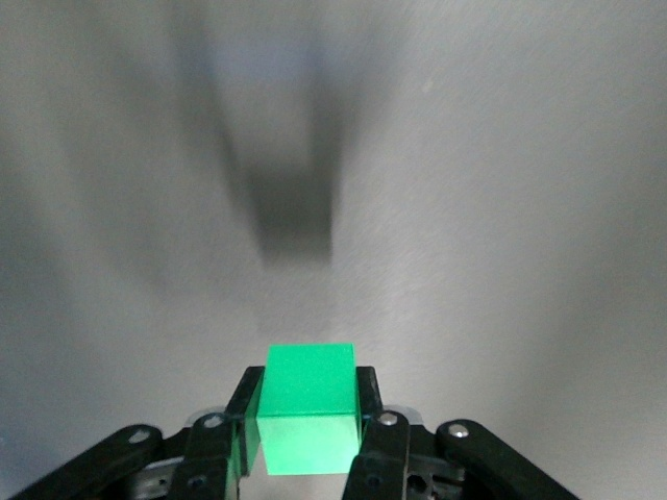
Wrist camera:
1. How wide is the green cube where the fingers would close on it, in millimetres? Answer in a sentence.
I'd say 33 millimeters.
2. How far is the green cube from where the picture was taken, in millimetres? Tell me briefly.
145 millimeters or so.
